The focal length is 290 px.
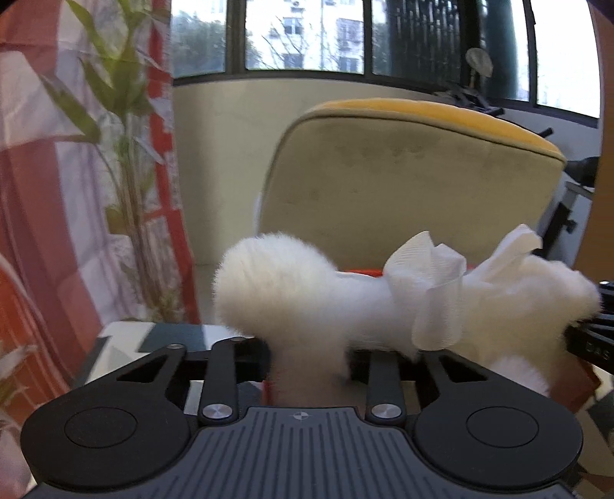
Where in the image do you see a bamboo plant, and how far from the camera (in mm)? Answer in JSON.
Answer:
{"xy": [123, 161], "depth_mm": 423}

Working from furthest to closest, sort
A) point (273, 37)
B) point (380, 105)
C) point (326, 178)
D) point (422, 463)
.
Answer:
1. point (273, 37)
2. point (326, 178)
3. point (380, 105)
4. point (422, 463)

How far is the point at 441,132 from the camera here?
22.1 centimetres

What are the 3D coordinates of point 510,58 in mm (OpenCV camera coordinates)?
(1247, -1204, 1049)

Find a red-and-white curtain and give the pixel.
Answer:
[50, 215]

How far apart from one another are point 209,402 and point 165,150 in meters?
0.663

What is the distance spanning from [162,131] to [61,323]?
463 millimetres

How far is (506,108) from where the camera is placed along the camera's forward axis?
1163 mm

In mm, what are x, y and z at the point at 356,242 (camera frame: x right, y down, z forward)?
(61, -19, 324)

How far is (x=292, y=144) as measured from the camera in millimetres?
254

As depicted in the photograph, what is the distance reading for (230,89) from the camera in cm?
120.9

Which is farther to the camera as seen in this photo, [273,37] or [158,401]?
[273,37]

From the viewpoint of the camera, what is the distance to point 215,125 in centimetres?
127.3

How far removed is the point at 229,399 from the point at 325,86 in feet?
5.048

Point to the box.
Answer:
[365, 271]

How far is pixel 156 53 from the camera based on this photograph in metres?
0.445

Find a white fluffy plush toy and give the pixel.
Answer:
(292, 292)

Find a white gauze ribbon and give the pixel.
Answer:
[430,284]

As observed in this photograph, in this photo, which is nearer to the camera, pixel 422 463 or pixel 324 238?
pixel 422 463

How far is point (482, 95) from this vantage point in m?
1.360

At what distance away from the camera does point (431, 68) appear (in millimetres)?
1419

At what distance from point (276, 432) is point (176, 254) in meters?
0.678
